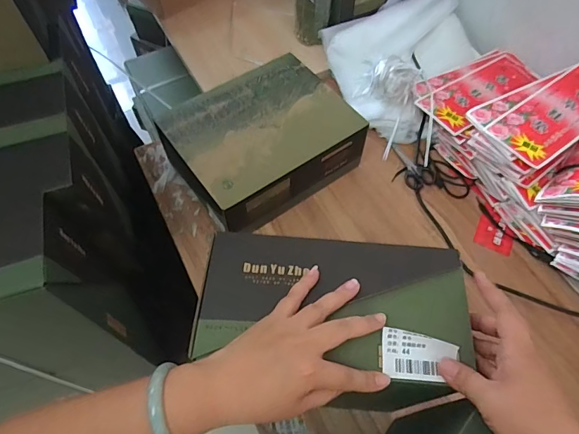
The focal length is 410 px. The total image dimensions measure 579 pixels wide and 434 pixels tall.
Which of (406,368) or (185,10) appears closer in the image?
(406,368)

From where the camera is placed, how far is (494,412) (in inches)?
11.70

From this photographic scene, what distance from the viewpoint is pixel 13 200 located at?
54.6cm

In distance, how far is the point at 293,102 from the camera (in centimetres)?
78.6

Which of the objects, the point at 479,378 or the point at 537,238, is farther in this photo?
the point at 537,238

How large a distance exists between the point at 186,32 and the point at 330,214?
66.4 centimetres

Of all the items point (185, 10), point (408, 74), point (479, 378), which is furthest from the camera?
point (185, 10)

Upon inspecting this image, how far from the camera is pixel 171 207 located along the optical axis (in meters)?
0.818

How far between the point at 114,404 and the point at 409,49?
982mm

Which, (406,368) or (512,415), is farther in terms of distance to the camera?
(406,368)

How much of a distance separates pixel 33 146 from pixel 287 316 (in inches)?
16.94

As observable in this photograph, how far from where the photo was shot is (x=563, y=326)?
69.9 cm

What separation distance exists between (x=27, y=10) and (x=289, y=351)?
62.1 centimetres

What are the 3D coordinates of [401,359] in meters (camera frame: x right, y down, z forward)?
(0.100, 0.127, 0.360)

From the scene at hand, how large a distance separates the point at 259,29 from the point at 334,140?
531 millimetres

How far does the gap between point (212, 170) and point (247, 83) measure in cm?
22.3

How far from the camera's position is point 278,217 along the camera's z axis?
797mm

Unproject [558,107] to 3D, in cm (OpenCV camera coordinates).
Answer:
(50.8, -20.7, 76.2)

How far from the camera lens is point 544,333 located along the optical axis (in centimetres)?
69.8

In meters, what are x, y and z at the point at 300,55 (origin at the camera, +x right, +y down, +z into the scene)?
(0.029, -0.420, 1.052)

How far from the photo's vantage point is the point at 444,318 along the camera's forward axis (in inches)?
14.76

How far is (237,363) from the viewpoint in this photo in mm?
318

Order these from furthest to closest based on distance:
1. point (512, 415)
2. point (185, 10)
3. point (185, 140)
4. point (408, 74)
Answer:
1. point (185, 10)
2. point (408, 74)
3. point (185, 140)
4. point (512, 415)
